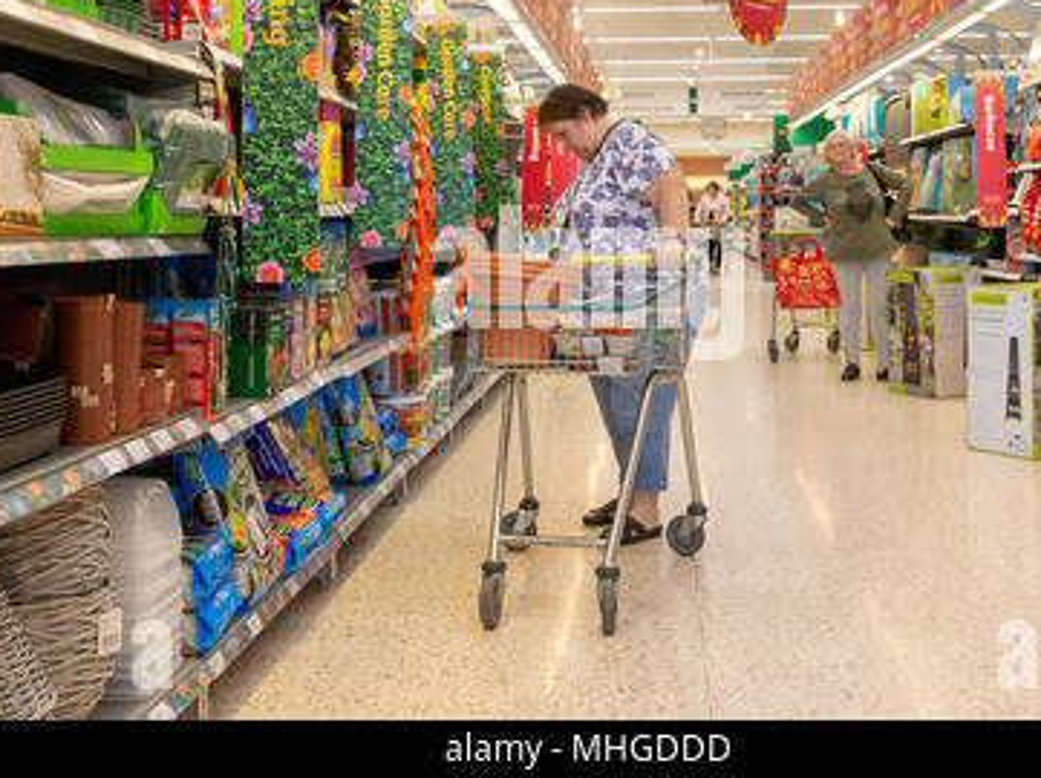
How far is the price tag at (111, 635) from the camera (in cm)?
194.7
